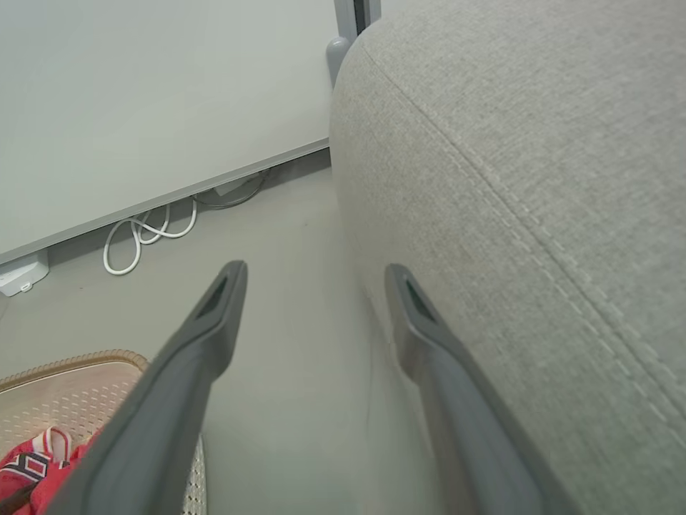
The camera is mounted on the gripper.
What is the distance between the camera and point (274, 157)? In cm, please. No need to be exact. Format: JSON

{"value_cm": 65}

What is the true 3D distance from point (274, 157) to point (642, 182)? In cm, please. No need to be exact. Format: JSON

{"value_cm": 60}

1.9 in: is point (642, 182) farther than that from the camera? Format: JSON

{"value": true}

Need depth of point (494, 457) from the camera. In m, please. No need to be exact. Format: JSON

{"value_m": 0.06}

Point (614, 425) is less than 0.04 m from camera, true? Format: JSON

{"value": false}

